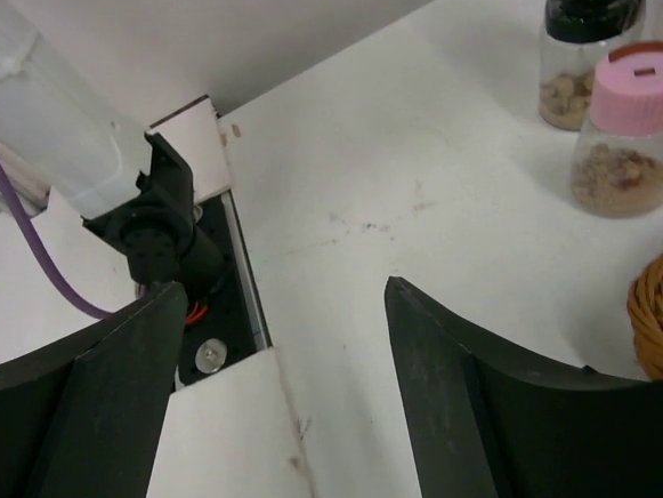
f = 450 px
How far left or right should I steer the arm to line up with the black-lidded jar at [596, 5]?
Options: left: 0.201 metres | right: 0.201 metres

right: 0.201 metres

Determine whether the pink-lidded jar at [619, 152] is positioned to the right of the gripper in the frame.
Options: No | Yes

Yes

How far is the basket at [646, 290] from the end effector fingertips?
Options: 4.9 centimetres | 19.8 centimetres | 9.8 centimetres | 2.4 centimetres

19.8 centimetres

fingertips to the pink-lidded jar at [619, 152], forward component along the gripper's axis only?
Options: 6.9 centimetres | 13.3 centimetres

13.3 centimetres

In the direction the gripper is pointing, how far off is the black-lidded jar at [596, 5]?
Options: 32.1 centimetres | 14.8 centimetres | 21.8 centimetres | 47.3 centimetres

21.8 centimetres

